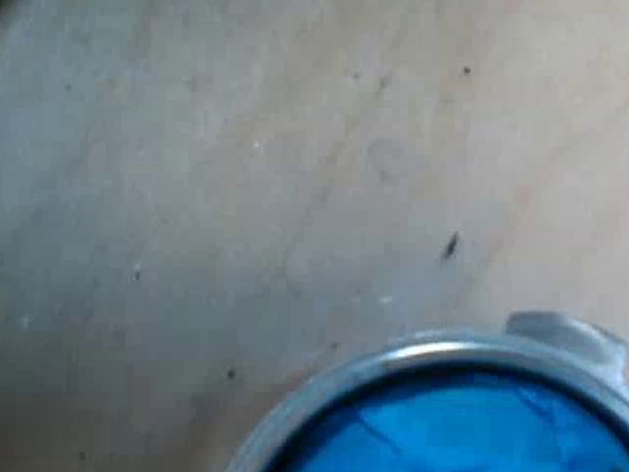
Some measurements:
> how much deeper in the frame is the spot at pixel (533, 179) than the spot at pixel (612, 396)
I need it in cm.
Taking the spot at pixel (612, 396) as the reference, the spot at pixel (533, 179) is farther away by 3.1 cm.
> Estimate the true distance between the spot at pixel (402, 126) and the spot at pixel (610, 298). I need it in cm.
The spot at pixel (610, 298) lies at a distance from the spot at pixel (402, 126) of about 3.7 cm.
> camera to the spot at pixel (402, 126) distance pls
I need it in cm.
The distance from the camera to the spot at pixel (402, 126) is 15.9 cm.
> How distant is the spot at pixel (533, 179) from the spot at pixel (592, 206), in cm?
A straight line from the spot at pixel (592, 206) to the spot at pixel (533, 179) would be 0.9 cm long.
> How far does the spot at pixel (251, 12) lie from the point of view of this shot, in cm?
From the lens, the spot at pixel (251, 12) is about 15.8 cm away.
> What's the range from the camera to the spot at pixel (30, 290), in cm?
The depth of the spot at pixel (30, 290) is 15.0 cm.
